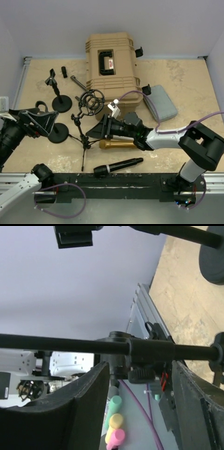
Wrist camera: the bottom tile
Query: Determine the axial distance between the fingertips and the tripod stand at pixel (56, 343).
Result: About 2.3 cm, forward only.
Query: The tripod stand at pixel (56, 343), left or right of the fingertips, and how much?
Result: Roughly 6.3 cm to the left.
